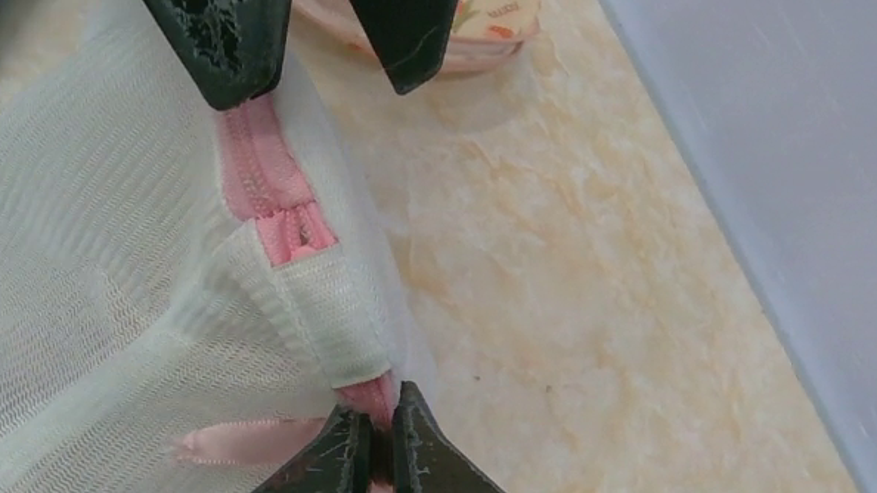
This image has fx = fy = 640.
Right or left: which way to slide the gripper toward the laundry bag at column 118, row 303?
left

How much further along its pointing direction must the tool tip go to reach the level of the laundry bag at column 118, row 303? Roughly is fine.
7 millimetres

